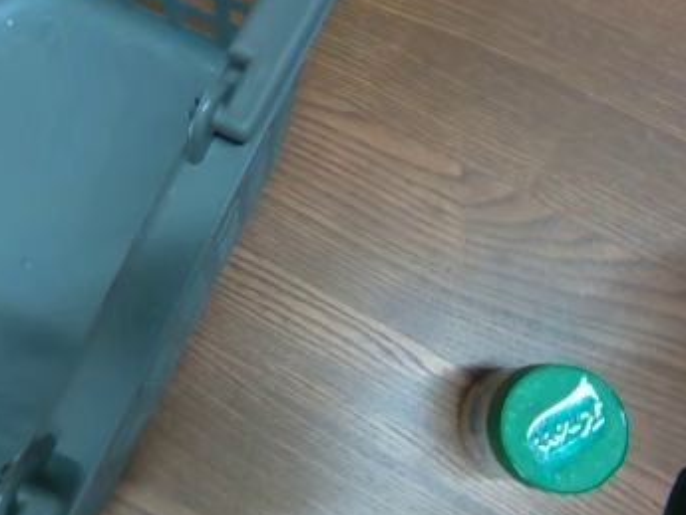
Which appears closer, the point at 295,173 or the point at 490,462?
the point at 490,462

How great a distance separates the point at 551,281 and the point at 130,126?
0.30 meters

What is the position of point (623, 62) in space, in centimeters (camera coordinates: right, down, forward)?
(19.5, -13.6, 47.9)

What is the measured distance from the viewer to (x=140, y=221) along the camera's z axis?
41.6cm

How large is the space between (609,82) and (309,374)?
0.29 metres

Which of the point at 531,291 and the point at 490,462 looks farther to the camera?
the point at 531,291

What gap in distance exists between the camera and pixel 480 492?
0.41 m

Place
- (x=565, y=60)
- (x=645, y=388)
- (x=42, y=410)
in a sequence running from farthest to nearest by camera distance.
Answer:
(x=565, y=60) → (x=645, y=388) → (x=42, y=410)

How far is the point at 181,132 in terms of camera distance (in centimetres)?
43.0

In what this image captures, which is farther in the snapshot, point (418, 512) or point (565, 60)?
point (565, 60)

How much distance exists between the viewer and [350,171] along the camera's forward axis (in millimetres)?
445

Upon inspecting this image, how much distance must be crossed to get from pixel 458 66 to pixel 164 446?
1.072 feet

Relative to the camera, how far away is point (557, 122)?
46.5cm

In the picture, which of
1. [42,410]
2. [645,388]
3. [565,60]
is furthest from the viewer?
[565,60]

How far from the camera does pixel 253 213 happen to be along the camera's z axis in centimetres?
43.3

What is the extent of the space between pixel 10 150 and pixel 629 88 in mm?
429

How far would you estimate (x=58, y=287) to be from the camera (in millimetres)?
402

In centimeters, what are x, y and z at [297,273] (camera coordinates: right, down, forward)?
(-3.1, 1.1, 42.7)

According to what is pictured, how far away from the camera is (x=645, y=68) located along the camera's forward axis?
47.9 cm

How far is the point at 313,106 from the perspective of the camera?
1.488ft

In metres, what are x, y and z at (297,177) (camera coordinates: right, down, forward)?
(-0.032, -0.054, 0.442)

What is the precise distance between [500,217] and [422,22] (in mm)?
151

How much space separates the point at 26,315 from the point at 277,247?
168 millimetres
